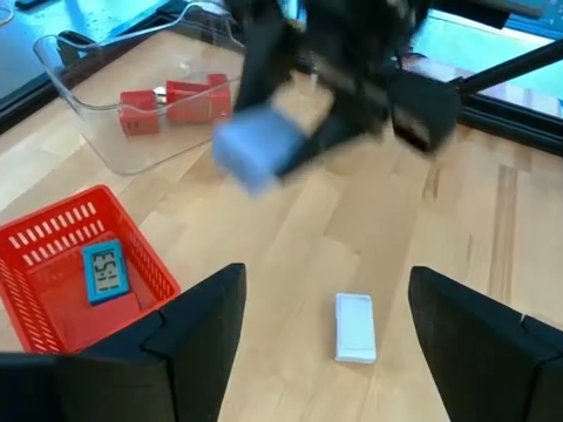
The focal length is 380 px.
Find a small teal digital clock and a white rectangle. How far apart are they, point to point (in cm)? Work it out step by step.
Small teal digital clock: at (106, 277), depth ≈ 35.7 cm
White rectangle: at (353, 306), depth ≈ 36.5 cm
Offset across the image ≈ 23.7 cm
Depth offset = 36.5 − 35.7 = 0.8 cm
Distance = √(offset across the image² + depth offset²) = √(23.7² + 0.8²) = 23.7 cm
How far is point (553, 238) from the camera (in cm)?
46.9
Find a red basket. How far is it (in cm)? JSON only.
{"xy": [31, 250], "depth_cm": 35.6}
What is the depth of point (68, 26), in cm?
235.5
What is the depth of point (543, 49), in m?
0.486
